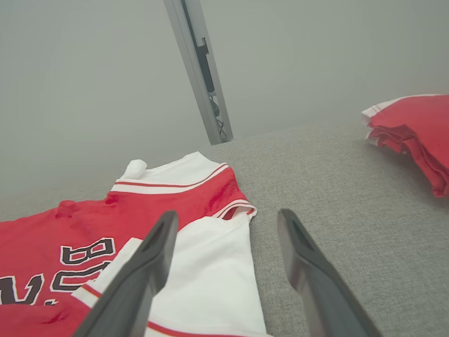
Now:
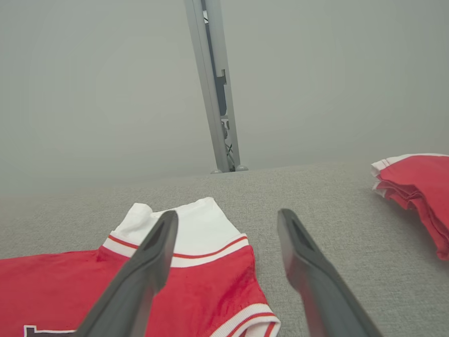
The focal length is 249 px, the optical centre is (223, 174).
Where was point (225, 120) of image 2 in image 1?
[213, 97]
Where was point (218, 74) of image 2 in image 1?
[199, 43]
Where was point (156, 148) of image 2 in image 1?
[146, 131]
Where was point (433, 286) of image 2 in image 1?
[430, 224]
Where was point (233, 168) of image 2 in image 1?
[226, 142]
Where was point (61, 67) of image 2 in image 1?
[38, 58]
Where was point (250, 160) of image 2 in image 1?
[241, 130]
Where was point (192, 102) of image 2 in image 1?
[176, 78]
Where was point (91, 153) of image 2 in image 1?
[82, 144]
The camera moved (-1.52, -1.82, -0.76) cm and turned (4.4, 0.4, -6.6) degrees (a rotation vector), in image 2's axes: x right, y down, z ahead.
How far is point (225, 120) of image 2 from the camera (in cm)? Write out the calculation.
Same point in image 1: (213, 97)
Lens distortion: small
Corrected for the turn = (213, 97) rotated by (-4.4, -0.4, 6.6) degrees = (219, 117)
Parallax in x = 219 - 225 = -6 px, too small to triangulate
Depth by eye ≈ 67.9 cm
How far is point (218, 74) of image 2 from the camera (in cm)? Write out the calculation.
Same point in image 1: (199, 43)
Lens distortion: small
Corrected for the turn = (199, 43) rotated by (-4.4, -0.4, 6.6) degrees = (212, 65)
Parallax in y = 65 - 74 = -9 px, too small to triangulate
Depth by eye ≈ 62.5 cm
